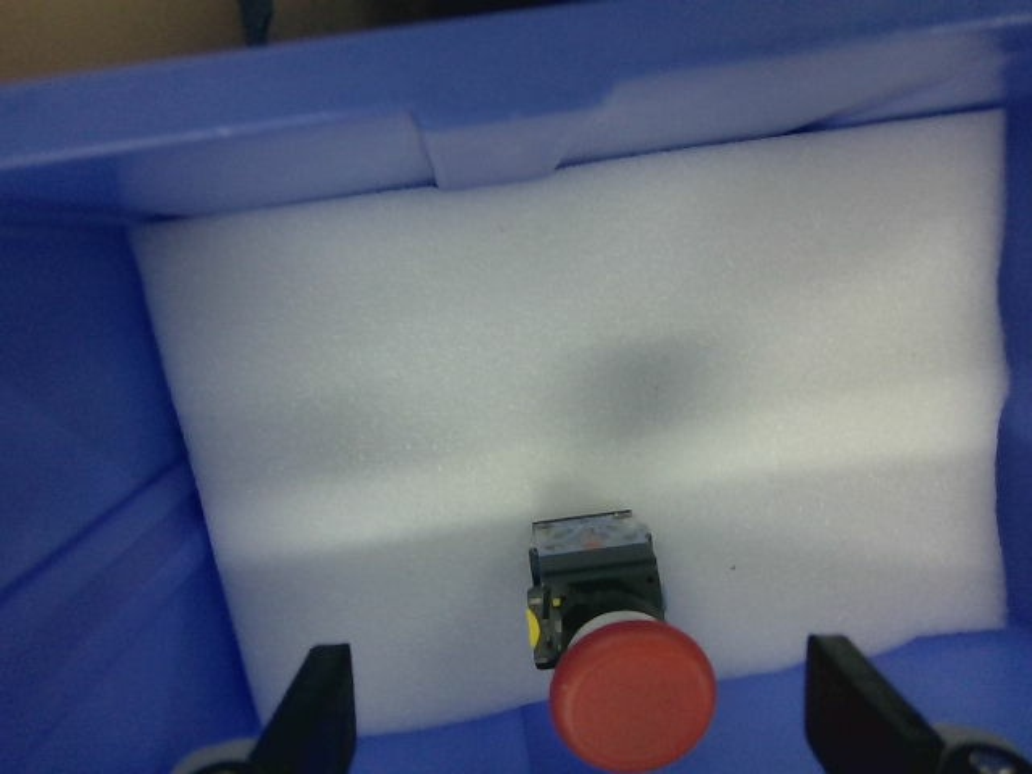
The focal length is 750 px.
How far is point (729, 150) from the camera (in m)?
0.22
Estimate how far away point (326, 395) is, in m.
0.23
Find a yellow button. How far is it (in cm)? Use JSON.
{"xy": [532, 620], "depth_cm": 20.3}
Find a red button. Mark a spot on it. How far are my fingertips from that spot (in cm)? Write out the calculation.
Where the fingertips would meet: pixel (574, 657), depth ≈ 16.0 cm
Red button: pixel (632, 700), depth ≈ 16.9 cm
Forward = object depth - fingertip depth = 16.9 - 16.0 = 0.9 cm
Right of the fingertips ≈ 1.4 cm
Down from the fingertips ≈ 1.3 cm
Straight-line distance = √(forward² + right² + down²) = √(0.9² + 1.4² + 1.3²) = 2.1 cm
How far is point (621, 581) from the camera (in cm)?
20.3
